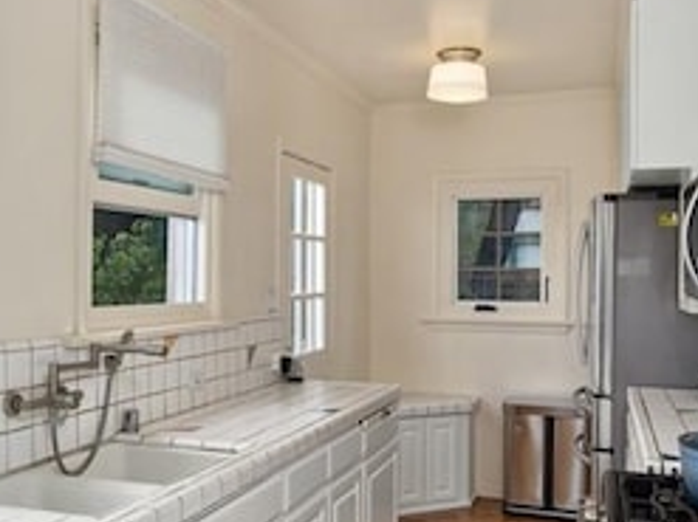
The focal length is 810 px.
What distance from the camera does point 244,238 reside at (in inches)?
136

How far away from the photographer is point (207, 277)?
10.5ft

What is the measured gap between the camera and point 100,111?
241cm

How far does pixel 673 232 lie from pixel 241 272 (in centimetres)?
191

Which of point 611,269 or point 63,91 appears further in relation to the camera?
point 611,269

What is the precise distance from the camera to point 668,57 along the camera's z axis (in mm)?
2924

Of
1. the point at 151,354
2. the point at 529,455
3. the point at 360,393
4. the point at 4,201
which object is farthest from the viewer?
the point at 529,455

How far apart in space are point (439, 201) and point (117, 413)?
3211mm

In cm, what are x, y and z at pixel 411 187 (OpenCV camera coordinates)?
(39, -47, 527)

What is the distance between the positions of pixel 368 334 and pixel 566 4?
257cm

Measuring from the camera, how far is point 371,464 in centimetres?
315

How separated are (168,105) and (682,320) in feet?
7.86

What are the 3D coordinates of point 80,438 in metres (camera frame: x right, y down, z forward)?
(-0.76, 0.50, 2.23)

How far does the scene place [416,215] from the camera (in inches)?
207

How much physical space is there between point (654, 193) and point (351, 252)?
6.03 feet

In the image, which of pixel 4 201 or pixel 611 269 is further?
pixel 611 269

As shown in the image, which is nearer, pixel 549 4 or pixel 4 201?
pixel 4 201

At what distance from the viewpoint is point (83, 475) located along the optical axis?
7.14 ft

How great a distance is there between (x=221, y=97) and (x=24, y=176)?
1.19m

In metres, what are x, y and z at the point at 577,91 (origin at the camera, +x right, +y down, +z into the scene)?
(1.36, -1.01, 4.93)

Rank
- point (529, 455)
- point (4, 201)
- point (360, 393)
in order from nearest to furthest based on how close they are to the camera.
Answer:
point (4, 201), point (360, 393), point (529, 455)

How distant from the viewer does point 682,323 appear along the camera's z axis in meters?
3.63

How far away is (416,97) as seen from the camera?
16.7ft
